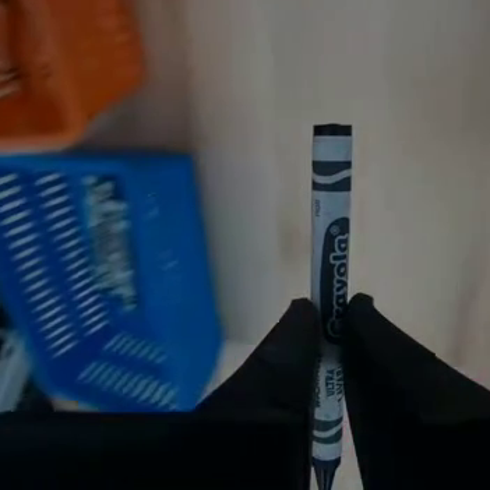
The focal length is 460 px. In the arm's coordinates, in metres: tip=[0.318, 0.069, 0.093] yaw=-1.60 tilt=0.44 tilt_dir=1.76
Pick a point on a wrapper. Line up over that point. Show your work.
Wrapper: at (331, 320)
Where the gripper would land: (407, 191)
Gap right in the picture ≈ 0.004 m
Gap up in the picture ≈ 0.006 m (as if seen from straight overhead; perspective puts the point's pixel below the landing spot)
Picture right, in the arm's axes = (cos(yaw), sin(yaw)) = (cos(-1.60), sin(-1.60)) = (-0.029, -1.000)
Picture up, in the arm's axes = (-sin(yaw), cos(yaw)) = (1.000, -0.029)
Move = gap right × picture right + gap up × picture up = 0.004 × (-0.029, -1.000) + 0.006 × (1.000, -0.029) = (0.006, -0.004) m
Goal = tip + move = (0.318, 0.069) + (0.006, -0.004) = (0.324, 0.065) m
Length of the move = √(0.006² + (-0.004)²) = 0.007 m
Lined up before moving (within 0.02 m)? 0.007 < 0.02, so yes
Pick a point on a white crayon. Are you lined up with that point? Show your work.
White crayon: at (331, 226)
Where the gripper would land: (407, 191)
Gap right in the picture ≈ 0.001 m
Gap up in the picture ≈ 0.025 m (as if seen from straight overhead; perspective puts the point's pixel below the landing spot)
Picture right, in the arm's axes = (cos(yaw), sin(yaw)) = (cos(-1.60), sin(-1.60)) = (-0.029, -1.000)
Picture up, in the arm's axes = (-sin(yaw), cos(yaw)) = (1.000, -0.029)
Move = gap right × picture right + gap up × picture up = 0.001 × (-0.029, -1.000) + 0.025 × (1.000, -0.029) = (0.025, -0.002) m
Goal = tip + move = (0.318, 0.069) + (0.025, -0.002) = (0.343, 0.067) m
Length of the move = √(0.025² + (-0.002)²) = 0.025 m
Lined up (within 0.02 m)? 0.025 ≥ 0.02, so no
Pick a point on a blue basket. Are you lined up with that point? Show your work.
Blue basket: at (84, 267)
Where the gripper would land: (407, 191)
Gap right in the picture ≈ -0.190 m
Gap up in the picture ≈ -0.077 m
Picture right, in the arm's axes = (cos(yaw), sin(yaw)) = (cos(-1.60), sin(-1.60)) = (-0.029, -1.000)
Picture up, in the arm's axes = (-sin(yaw), cos(yaw)) = (1.000, -0.029)
Move = gap right × picture right + gap up × picture up = -0.190 × (-0.029, -1.000) + (-0.077) × (1.000, -0.029) = (-0.071, 0.192) m
Goal = tip + move = (0.318, 0.069) + (-0.071, 0.192) = (0.247, 0.261) m
Length of the move = √((-0.071)² + 0.192²) = 0.205 m
Lined up (within 0.02 m)? 0.205 ≥ 0.02, so no
